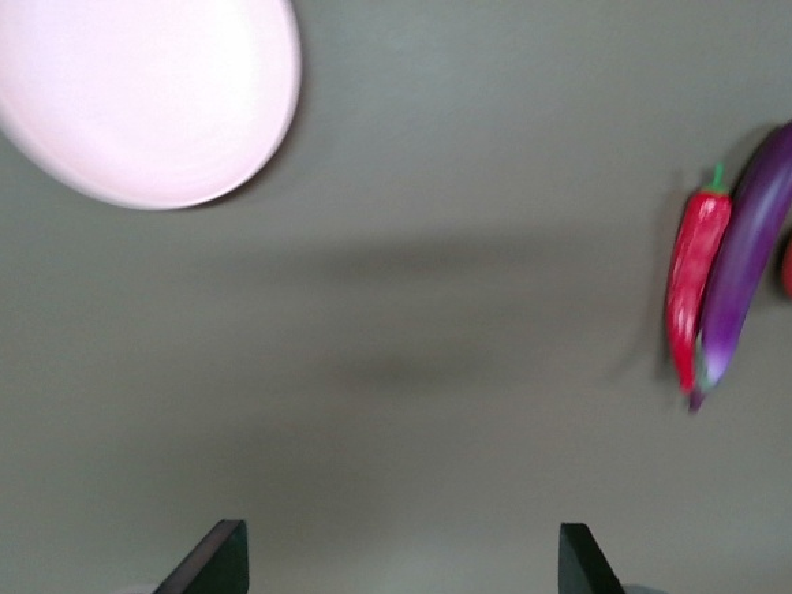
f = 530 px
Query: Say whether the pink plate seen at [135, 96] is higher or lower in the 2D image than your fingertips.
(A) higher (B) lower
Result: A
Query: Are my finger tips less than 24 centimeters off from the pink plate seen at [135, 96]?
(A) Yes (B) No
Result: B
